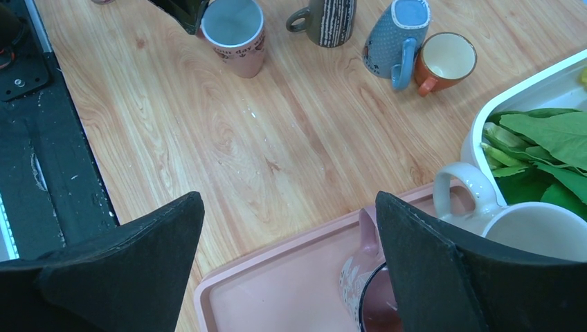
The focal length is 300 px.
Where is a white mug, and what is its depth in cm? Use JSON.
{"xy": [525, 227], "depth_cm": 24.5}
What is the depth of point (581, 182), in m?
0.264
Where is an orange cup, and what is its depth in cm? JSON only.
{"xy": [446, 59], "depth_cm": 34.8}
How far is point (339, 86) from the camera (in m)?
0.402
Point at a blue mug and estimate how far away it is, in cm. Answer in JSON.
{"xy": [404, 35], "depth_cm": 32.7}
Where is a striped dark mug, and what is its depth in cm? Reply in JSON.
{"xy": [333, 21], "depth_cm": 36.7}
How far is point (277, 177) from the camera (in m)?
0.377
